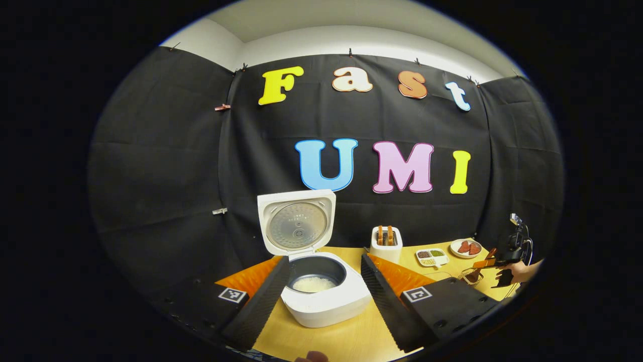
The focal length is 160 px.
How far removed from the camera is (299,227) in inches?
19.45

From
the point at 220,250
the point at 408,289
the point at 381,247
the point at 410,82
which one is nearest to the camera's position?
the point at 408,289

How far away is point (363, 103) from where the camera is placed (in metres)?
0.783

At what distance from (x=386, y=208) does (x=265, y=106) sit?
38.70 inches

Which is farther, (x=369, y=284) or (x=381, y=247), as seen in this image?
(x=381, y=247)

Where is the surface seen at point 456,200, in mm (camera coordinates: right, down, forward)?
(766, 112, 673)

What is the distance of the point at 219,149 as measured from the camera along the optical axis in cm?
85.4

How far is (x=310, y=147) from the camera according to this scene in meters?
0.845

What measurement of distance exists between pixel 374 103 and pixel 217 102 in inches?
39.05

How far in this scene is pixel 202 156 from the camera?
72.6cm

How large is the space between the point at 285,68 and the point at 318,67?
23.1 centimetres

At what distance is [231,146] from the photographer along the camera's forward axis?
2.901ft

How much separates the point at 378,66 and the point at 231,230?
156.1 centimetres

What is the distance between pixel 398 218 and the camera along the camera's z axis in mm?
788

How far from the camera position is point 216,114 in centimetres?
78.5

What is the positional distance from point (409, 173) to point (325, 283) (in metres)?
0.712

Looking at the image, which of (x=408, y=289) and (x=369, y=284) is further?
(x=369, y=284)

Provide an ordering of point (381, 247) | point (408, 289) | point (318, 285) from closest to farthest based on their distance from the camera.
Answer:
point (408, 289) → point (318, 285) → point (381, 247)

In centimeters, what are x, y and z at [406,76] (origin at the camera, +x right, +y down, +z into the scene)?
(52.4, -75.5, 67.8)

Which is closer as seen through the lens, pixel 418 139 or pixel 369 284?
pixel 369 284

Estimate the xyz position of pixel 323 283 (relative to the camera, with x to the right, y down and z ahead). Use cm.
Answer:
(0.6, 39.9, 46.6)

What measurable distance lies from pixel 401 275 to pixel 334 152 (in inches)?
30.93

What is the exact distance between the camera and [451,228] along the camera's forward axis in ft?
2.253
